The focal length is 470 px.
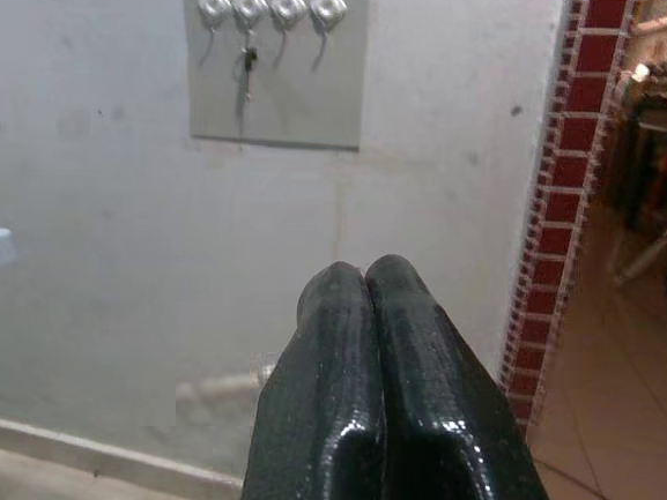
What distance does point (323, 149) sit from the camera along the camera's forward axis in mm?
760

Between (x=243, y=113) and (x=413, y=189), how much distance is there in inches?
11.98

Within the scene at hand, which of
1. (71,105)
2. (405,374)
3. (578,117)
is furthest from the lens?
(71,105)

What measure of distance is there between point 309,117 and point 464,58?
0.245 m

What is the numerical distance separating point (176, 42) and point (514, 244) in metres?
0.637

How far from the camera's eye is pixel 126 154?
852mm

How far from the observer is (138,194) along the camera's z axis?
2.863 feet

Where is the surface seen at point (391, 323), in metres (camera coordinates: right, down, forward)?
(0.009, 0.011, 0.072)

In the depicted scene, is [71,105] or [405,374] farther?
[71,105]

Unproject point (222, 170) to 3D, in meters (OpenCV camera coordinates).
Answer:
(-0.194, -0.138, 0.816)

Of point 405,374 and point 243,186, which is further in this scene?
point 243,186

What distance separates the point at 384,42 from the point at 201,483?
0.997 meters

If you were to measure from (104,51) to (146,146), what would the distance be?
0.558 feet

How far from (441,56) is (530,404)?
0.590 m

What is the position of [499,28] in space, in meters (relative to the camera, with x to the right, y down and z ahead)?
(0.233, -0.310, 0.660)

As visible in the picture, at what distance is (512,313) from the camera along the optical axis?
0.781 metres

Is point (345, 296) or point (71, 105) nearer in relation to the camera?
point (345, 296)

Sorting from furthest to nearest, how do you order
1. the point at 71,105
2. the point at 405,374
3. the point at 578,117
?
the point at 71,105, the point at 578,117, the point at 405,374

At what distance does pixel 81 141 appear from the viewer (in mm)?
865

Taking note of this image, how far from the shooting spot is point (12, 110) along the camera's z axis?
0.878 m

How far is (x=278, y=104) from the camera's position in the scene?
749mm

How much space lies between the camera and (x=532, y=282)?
2.429ft

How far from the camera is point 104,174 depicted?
0.876 metres
